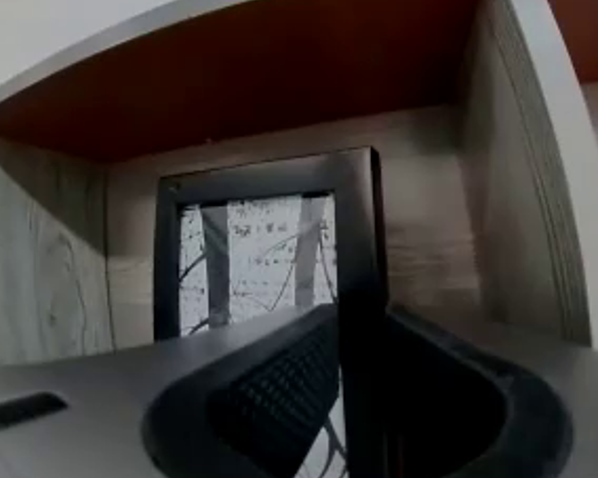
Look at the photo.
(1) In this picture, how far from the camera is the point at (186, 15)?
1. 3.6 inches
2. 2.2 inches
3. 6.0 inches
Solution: 1
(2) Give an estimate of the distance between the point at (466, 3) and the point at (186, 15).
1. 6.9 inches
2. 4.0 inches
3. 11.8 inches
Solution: 2
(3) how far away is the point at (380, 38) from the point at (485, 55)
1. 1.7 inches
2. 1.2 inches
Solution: 1
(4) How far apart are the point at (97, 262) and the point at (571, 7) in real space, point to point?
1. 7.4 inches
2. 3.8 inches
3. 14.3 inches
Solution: 3
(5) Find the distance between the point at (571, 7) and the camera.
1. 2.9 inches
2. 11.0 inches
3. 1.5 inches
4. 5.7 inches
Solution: 1
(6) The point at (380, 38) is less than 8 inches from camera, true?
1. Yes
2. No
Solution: 1
